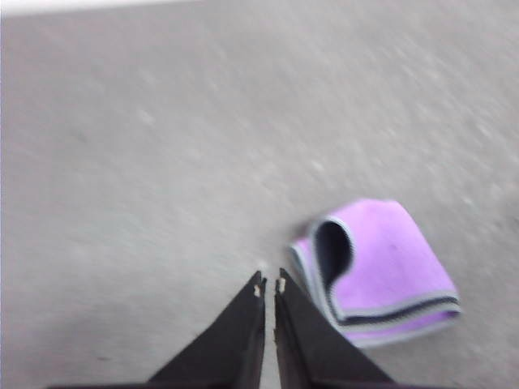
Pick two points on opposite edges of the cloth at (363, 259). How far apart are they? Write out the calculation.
Actual span ≈ 12.5 cm
Edge pixels: (334, 211), (410, 337)
Span in the image = √((410 - 334)² + (337 - 211)²) = 147 px
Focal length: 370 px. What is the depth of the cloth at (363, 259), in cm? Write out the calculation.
Depth = focal length × actual span / span in the image = 370 × 12.5 / 147 = 31.5 cm
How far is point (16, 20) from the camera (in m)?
0.548
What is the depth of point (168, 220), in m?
0.372
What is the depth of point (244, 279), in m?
0.344
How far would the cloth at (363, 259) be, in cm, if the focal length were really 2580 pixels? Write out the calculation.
Depth = focal length × actual span / span in the image = 2580 × 12.5 / 147 = 219.4 cm
